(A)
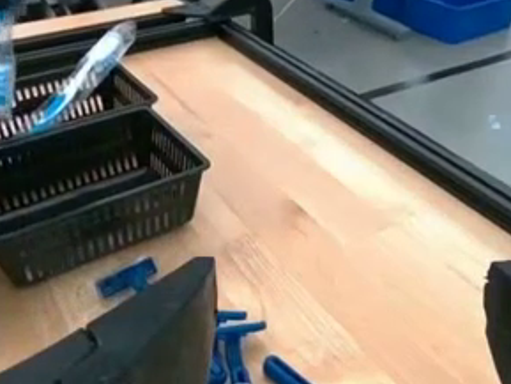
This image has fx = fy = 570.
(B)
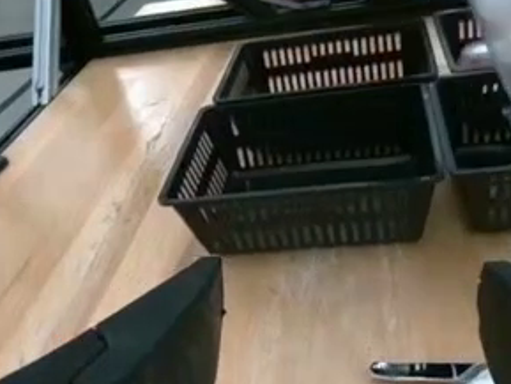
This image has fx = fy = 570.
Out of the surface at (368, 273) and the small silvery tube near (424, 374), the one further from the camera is the surface at (368, 273).
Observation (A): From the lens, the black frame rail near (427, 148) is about 0.481m away.
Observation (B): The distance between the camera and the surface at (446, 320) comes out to 0.275m.
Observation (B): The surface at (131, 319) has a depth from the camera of 0.078m.
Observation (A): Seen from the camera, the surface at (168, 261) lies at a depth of 0.401m.
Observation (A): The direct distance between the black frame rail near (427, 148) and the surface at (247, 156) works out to 0.158m.
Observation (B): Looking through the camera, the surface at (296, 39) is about 0.477m away.
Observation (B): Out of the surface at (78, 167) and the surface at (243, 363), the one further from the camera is the surface at (78, 167).
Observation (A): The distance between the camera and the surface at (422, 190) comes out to 0.459m.
